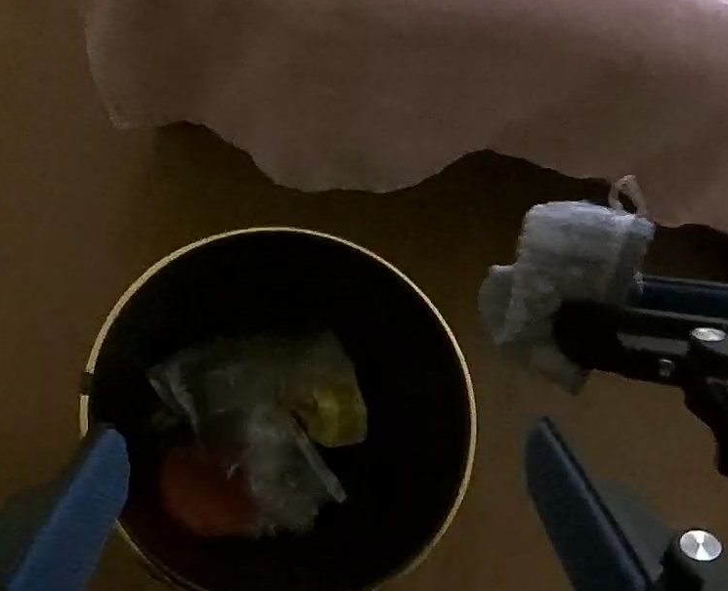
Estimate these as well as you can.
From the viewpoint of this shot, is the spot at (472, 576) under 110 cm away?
yes
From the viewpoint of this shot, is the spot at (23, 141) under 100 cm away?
yes
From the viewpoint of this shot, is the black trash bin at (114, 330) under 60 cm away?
yes
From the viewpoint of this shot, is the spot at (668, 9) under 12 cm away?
no
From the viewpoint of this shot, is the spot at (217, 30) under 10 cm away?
no
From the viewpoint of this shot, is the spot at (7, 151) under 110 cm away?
yes
